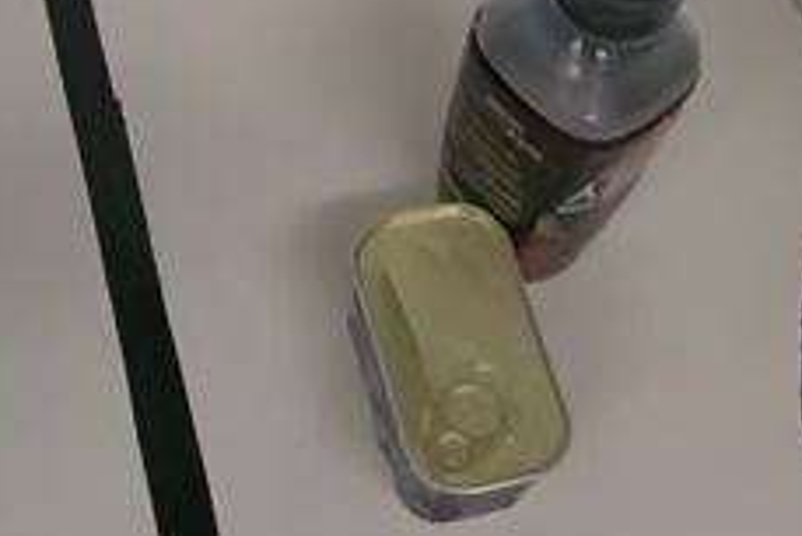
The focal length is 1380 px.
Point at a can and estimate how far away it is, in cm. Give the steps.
Pixel: (460, 387)
Edge pixels: (367, 389), (536, 333)
Apparent size = √((536 − 367)² + (389 − 333)²) = 178 px
True size ≈ 6.0 cm
Depth = focal length × true size / apparent size = 1380 × 6.0 / 178 = 46.5 cm
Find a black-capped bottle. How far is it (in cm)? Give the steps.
Pixel: (579, 71)
Edge pixels: (477, 19), (658, 139)
Apparent size = √((658 − 477)² + (139 − 19)²) = 217 px
True size ≈ 6.9 cm
Depth = focal length × true size / apparent size = 1380 × 6.9 / 217 = 43.9 cm
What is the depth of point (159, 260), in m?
0.51
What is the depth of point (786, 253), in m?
0.56
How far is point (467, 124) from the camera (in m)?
0.47
